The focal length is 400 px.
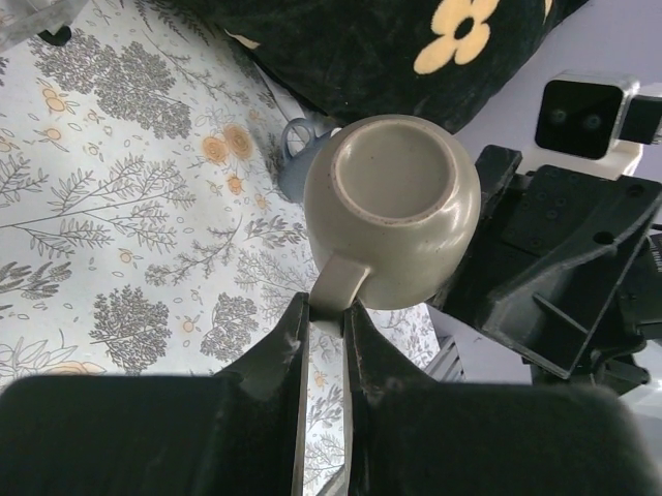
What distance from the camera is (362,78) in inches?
17.55

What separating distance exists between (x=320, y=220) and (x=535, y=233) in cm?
12.0

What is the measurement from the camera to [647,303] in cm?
23.9

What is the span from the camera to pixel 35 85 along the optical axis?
10.79 inches

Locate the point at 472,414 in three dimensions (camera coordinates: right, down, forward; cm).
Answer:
(1.1, 1.3, 3.2)

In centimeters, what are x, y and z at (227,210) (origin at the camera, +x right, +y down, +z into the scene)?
(-10.4, -4.2, 39.2)

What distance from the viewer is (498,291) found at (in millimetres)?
154

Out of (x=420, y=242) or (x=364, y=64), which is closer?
(x=420, y=242)

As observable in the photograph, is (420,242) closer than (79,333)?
Yes

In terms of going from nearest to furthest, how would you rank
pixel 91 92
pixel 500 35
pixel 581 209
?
1. pixel 581 209
2. pixel 91 92
3. pixel 500 35

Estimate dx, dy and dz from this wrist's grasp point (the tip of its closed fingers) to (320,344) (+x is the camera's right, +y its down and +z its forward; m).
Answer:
(-0.011, 0.085, 0.309)

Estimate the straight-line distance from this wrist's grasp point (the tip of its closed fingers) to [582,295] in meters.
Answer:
0.124

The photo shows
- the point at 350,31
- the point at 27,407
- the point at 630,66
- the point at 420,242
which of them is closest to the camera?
the point at 27,407

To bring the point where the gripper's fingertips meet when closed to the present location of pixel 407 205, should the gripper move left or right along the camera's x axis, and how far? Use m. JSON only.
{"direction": "right", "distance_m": 0.026}

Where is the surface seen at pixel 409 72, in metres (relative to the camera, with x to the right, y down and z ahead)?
(0.086, -0.206, 0.456)

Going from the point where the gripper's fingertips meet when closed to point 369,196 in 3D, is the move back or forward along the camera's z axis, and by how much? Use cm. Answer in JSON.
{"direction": "back", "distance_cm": 2.3}

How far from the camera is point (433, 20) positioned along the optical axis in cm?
41.1

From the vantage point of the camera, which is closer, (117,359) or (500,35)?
(117,359)

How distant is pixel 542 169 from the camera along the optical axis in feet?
0.695

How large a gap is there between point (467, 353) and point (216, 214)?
2.038 ft

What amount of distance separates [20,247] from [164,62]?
223mm

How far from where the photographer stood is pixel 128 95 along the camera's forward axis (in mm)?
333

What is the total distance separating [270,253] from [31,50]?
0.828ft

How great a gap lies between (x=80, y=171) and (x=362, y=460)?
30.4 cm

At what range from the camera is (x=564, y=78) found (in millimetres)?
222

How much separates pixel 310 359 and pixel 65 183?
0.919 feet

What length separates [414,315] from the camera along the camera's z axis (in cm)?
69.0
